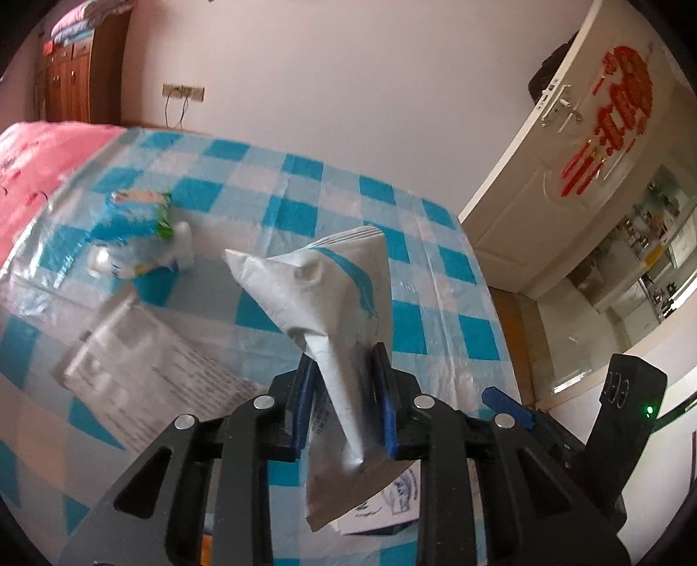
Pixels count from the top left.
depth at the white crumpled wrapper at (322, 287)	9.1cm
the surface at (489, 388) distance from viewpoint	20.7cm
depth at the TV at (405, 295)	not found
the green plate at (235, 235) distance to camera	not in frame
